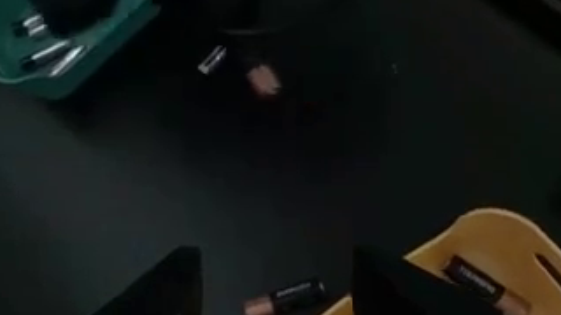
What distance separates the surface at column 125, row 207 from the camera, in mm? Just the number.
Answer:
384
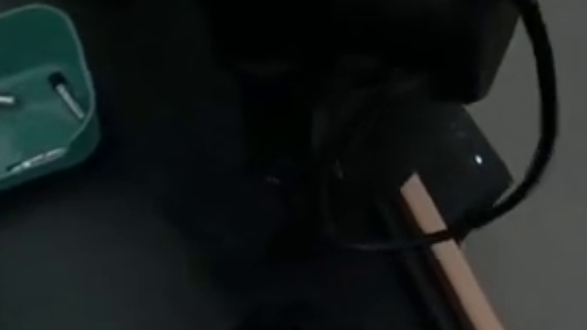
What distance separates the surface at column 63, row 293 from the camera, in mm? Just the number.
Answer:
411
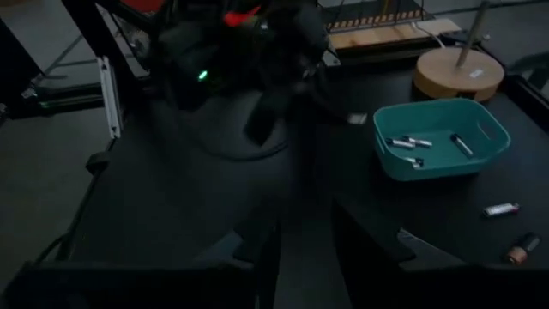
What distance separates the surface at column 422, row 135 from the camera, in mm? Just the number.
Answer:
438
